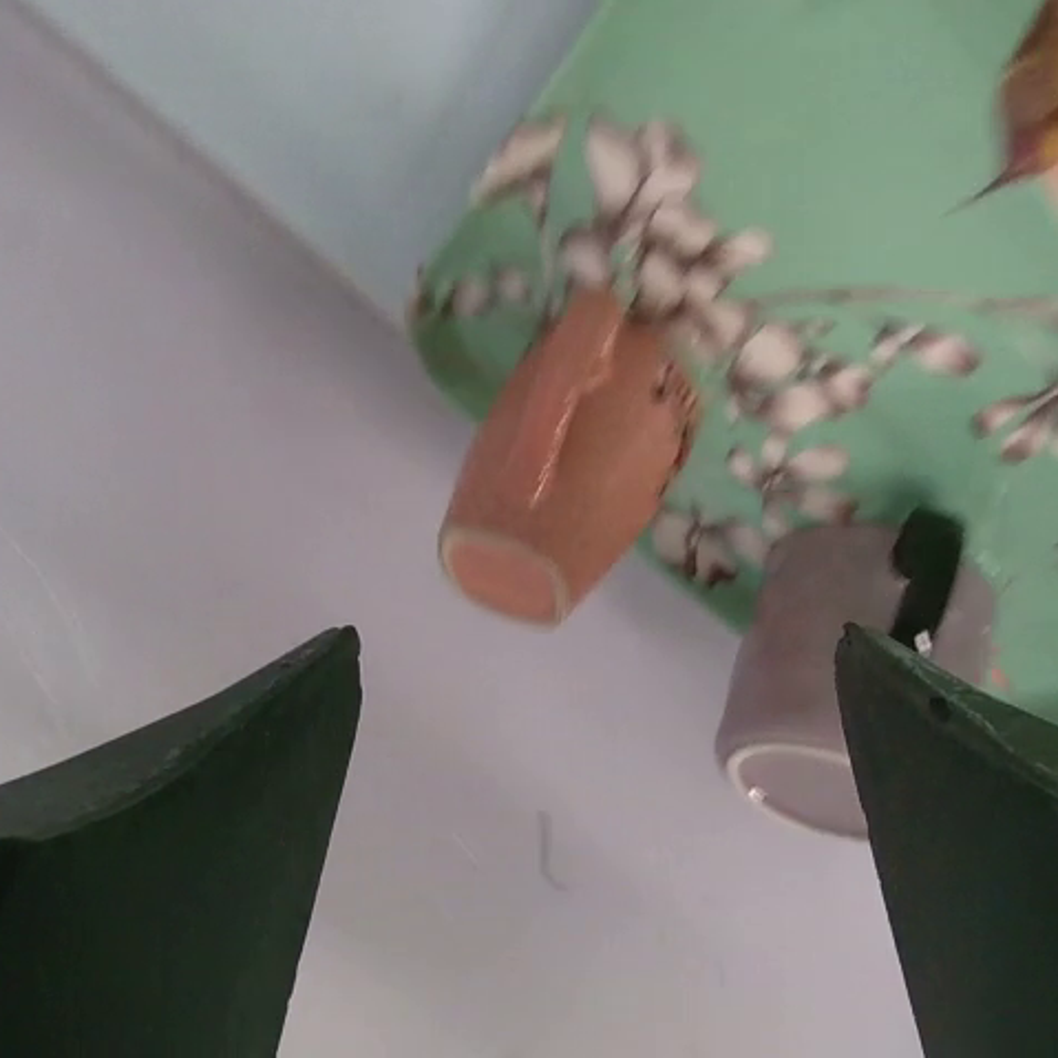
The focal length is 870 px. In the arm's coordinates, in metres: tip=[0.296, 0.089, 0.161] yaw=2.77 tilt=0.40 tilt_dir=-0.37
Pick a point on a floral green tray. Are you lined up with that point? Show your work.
Floral green tray: at (1045, 241)
Where the gripper would land: (807, 225)
Gap right in the image ≈ 0.058 m
Gap up in the image ≈ 0.009 m
Image right, in the arm's axes = (cos(yaw), sin(yaw)) = (cos(2.77), sin(2.77)) = (-0.932, 0.363)
Image up, in the arm's axes = (-sin(yaw), cos(yaw)) = (-0.363, -0.932)
Move = gap right × image right + gap up × image up = 0.058 × (-0.932, 0.363) + 0.009 × (-0.363, -0.932) = (-0.057, 0.013) m
Goal = tip + move = (0.296, 0.089) + (-0.057, 0.013) = (0.239, 0.102) m
Distance to move = √((-0.057)² + 0.013²) = 0.058 m
Lined up (within 0.02 m)? 0.058 ≥ 0.02, so no
